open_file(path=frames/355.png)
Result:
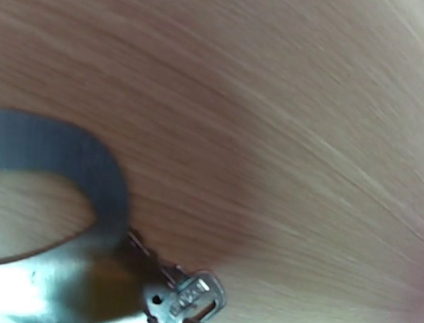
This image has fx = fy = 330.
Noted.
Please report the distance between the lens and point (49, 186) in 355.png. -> approximately 8.5 cm
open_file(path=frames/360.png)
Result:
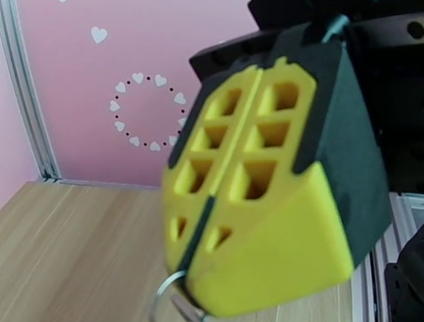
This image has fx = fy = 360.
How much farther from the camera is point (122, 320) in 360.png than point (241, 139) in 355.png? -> 32.2 cm
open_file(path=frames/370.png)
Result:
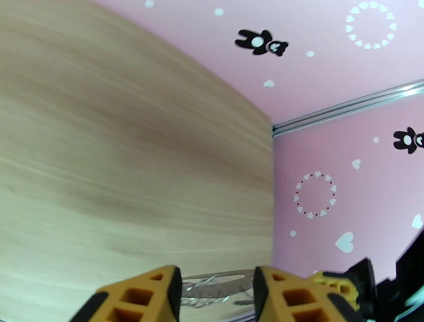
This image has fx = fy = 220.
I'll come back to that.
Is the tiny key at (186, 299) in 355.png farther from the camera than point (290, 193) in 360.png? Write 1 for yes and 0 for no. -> 1
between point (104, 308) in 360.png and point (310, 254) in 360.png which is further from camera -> point (104, 308) in 360.png
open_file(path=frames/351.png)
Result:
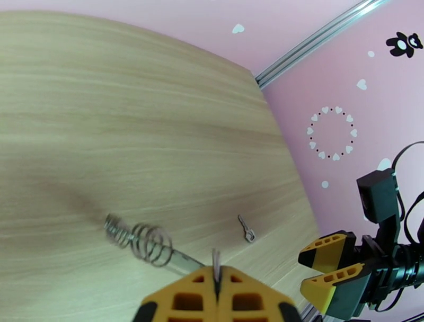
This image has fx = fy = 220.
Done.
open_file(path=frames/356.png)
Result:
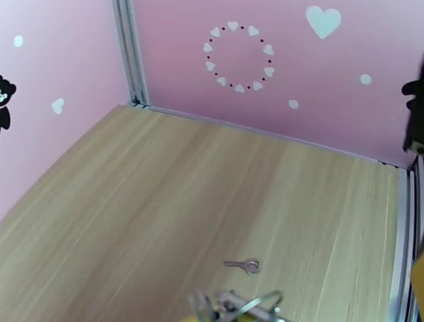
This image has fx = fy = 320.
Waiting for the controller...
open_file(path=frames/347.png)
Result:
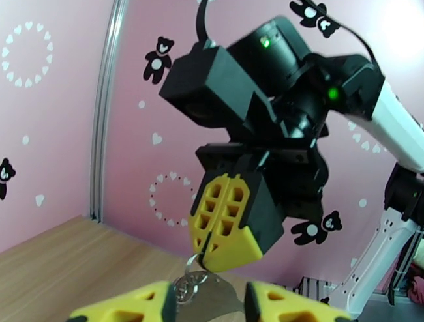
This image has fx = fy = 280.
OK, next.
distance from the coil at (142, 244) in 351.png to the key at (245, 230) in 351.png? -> approximately 18.3 cm
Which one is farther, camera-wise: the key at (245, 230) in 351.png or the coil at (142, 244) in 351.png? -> the key
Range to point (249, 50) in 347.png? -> approximately 22.3 cm
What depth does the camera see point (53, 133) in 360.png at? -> approximately 78.2 cm
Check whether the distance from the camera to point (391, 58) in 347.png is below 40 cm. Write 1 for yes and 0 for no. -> 0
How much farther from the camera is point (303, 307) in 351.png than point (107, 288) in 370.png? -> 31.2 cm
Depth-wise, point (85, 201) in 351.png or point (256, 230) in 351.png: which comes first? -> point (85, 201) in 351.png
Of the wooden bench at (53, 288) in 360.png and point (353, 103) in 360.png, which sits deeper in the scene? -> the wooden bench at (53, 288) in 360.png
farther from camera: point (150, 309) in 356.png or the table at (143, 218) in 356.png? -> the table at (143, 218) in 356.png
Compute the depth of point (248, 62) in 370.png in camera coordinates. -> approximately 60.4 cm
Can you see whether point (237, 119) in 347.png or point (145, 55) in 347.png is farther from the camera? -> point (145, 55) in 347.png
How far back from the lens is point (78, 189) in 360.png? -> approximately 70.9 cm
